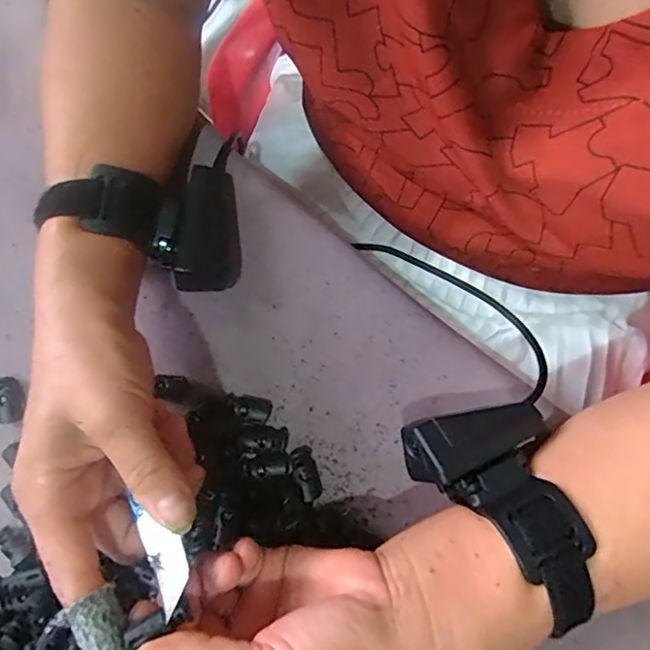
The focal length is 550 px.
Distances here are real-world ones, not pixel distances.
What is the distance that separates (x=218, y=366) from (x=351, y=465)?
0.320 feet

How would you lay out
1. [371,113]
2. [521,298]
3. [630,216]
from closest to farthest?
1. [630,216]
2. [371,113]
3. [521,298]

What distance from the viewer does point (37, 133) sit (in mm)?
353

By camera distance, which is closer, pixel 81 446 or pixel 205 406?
pixel 81 446

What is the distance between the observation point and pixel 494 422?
11.64 inches

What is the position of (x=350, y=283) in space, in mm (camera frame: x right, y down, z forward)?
(15, -25, 338)

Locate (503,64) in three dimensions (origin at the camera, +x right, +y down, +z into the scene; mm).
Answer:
(73, -107, 226)

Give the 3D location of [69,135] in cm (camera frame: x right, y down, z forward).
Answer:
(-13.3, -9.9, 27.5)

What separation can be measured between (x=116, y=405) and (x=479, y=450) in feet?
0.577

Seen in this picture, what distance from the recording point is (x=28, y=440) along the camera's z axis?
234 millimetres

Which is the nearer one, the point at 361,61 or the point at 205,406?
the point at 361,61

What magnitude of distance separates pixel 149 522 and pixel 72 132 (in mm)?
197

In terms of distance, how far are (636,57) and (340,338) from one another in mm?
199

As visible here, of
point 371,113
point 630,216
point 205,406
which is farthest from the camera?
point 205,406

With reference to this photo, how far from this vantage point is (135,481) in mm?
232

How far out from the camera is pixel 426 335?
33.7 centimetres

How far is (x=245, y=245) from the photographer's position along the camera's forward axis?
342mm

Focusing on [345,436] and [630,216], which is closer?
[630,216]

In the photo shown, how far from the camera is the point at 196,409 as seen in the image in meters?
0.324

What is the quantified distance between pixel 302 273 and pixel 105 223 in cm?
12.0

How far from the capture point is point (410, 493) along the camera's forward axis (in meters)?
0.327

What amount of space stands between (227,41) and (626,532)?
0.390m

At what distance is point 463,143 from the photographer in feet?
0.783
